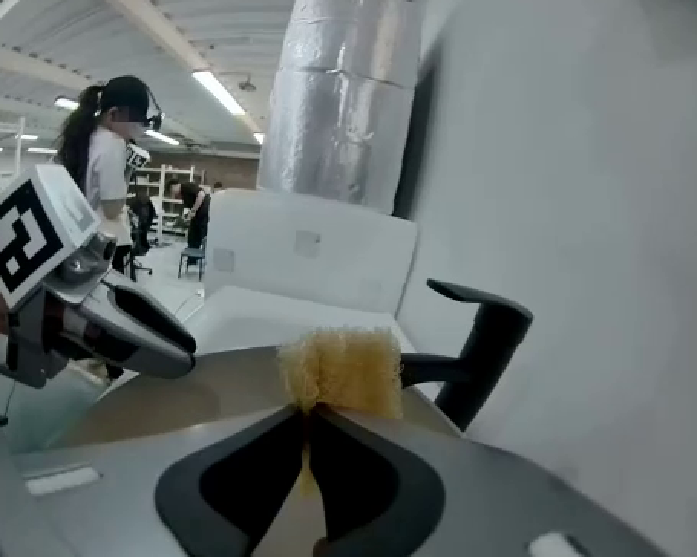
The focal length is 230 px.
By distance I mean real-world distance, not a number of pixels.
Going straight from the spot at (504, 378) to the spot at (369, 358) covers 22.5 cm.
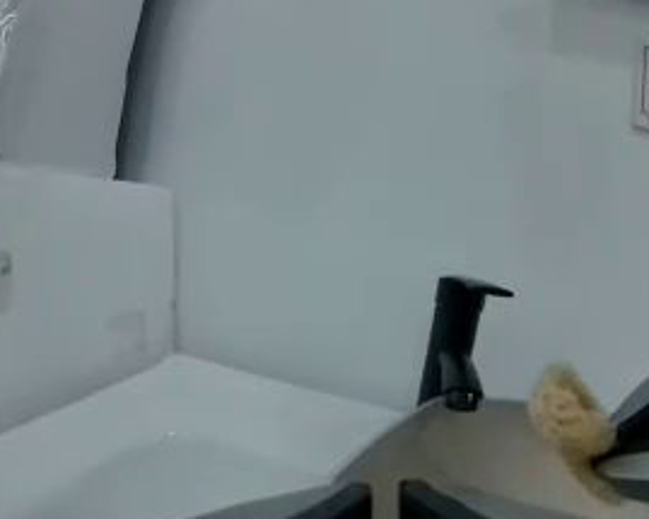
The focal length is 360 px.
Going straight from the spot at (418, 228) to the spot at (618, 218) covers 22.3 cm.
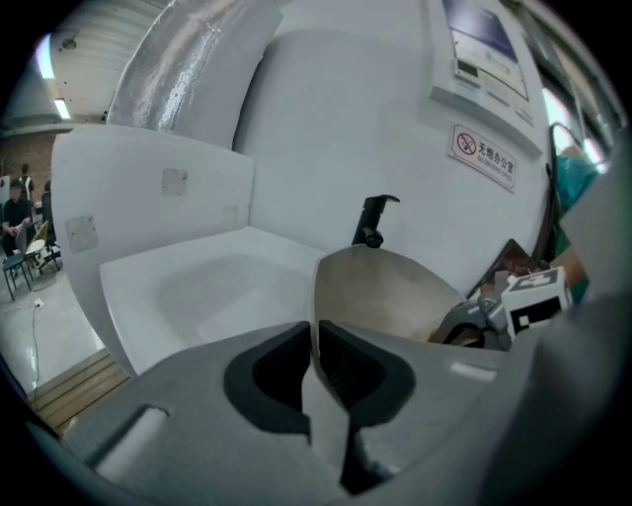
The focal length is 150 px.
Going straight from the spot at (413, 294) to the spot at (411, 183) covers 27.8 cm.
